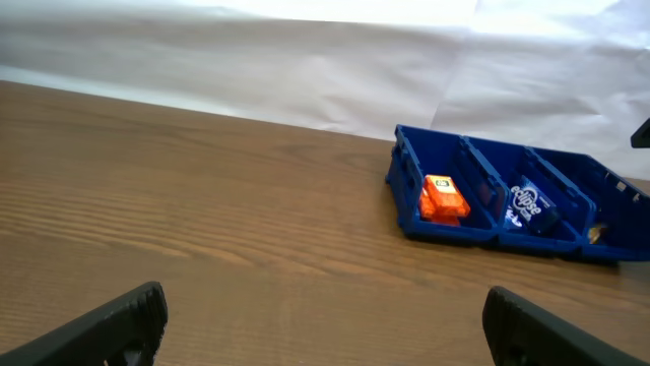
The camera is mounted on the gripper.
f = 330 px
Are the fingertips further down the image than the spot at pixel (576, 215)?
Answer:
Yes.
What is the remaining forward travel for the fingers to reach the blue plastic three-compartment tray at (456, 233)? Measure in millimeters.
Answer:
About 246 millimeters along the axis.
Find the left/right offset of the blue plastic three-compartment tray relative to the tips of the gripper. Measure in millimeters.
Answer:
I'd say 140 millimeters right.
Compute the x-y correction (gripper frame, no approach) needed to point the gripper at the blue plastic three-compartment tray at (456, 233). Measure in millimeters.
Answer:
Move 140 millimeters right and 141 millimeters down.
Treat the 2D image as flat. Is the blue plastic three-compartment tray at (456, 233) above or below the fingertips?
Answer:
In the 2D image, the blue plastic three-compartment tray at (456, 233) is above the fingertips.
